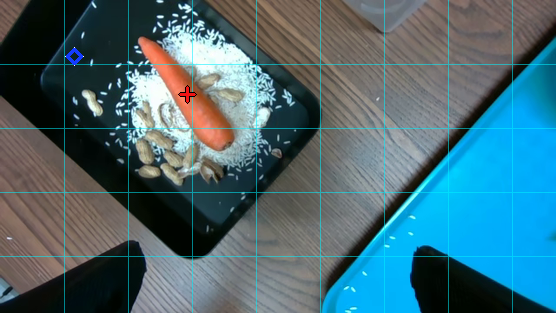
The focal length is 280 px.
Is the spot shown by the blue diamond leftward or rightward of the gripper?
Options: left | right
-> left
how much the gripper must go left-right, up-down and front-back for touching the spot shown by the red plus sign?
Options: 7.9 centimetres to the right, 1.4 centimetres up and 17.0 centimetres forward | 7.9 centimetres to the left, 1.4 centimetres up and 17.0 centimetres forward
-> 7.9 centimetres to the left, 1.4 centimetres up and 17.0 centimetres forward
